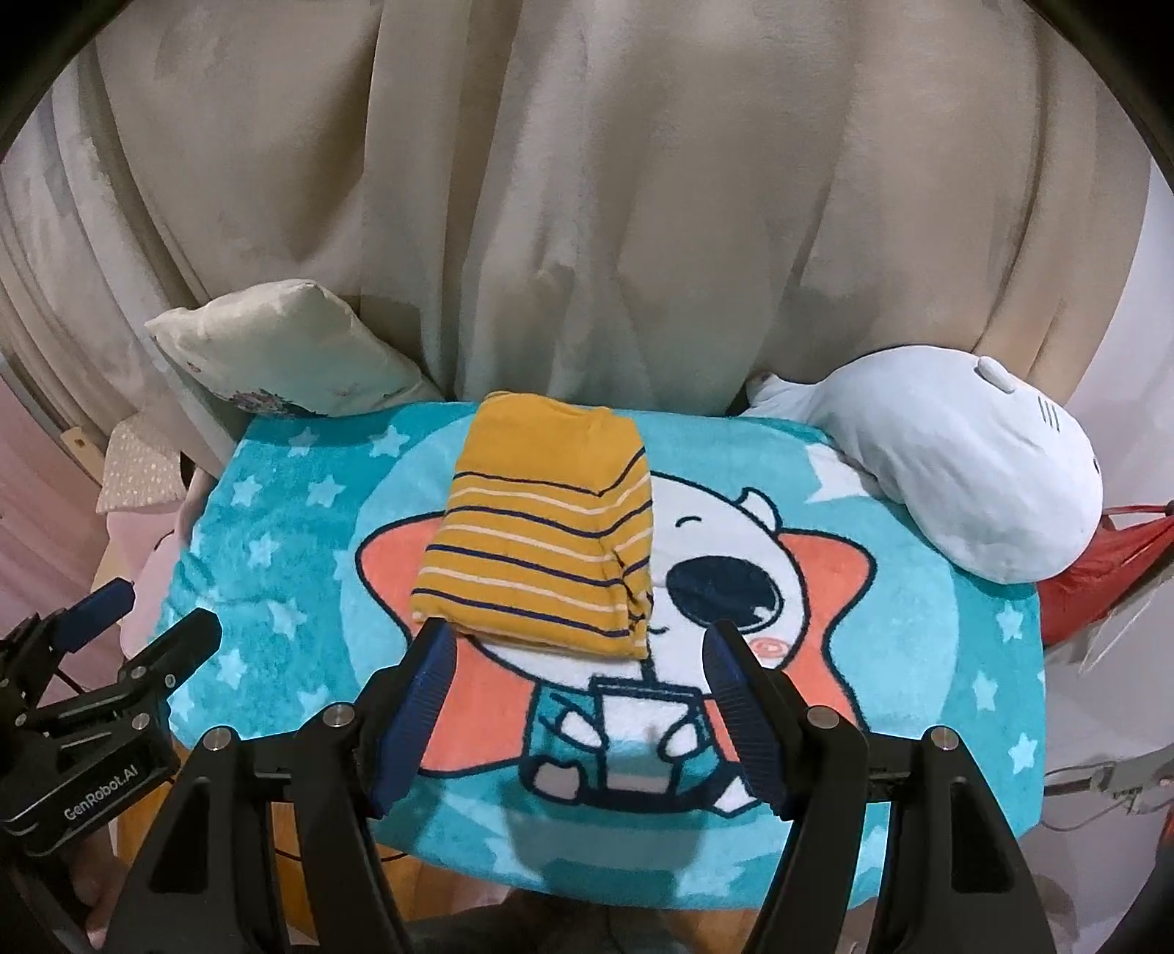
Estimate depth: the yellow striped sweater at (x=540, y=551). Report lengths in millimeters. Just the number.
376
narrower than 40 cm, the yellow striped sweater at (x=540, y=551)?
yes
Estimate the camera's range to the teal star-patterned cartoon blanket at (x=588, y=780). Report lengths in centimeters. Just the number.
32.4
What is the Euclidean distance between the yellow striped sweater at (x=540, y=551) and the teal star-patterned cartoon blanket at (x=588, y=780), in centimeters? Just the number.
20.0
